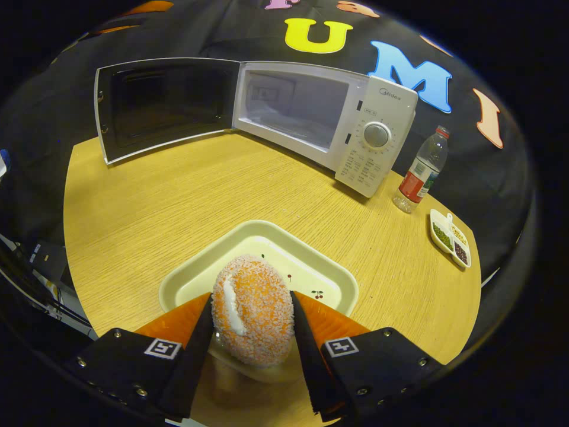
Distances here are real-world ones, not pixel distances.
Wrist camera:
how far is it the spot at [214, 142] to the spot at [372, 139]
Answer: approx. 32.3 cm
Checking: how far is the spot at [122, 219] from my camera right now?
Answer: approx. 16.9 cm
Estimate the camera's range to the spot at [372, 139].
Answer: approx. 25.2 cm
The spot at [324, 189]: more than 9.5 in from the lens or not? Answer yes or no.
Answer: yes
